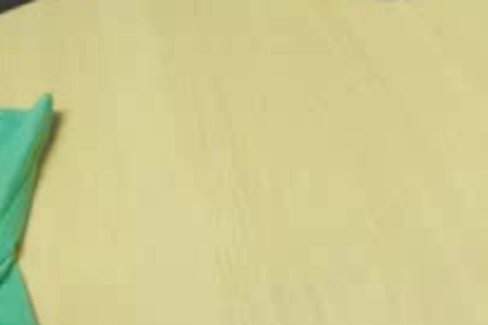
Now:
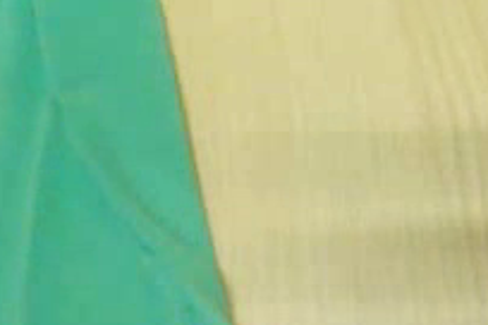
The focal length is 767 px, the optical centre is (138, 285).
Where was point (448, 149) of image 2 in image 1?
out of view
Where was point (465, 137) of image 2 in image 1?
out of view
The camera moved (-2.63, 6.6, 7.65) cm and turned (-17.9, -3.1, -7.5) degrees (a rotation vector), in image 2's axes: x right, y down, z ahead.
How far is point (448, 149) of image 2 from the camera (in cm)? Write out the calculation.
Match in image 1: out of view, so can't triangulate
Depth by eye ~ 20.9 cm
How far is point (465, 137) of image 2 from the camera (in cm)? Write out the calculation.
Match in image 1: out of view, so can't triangulate
Depth by eye ~ 20.8 cm
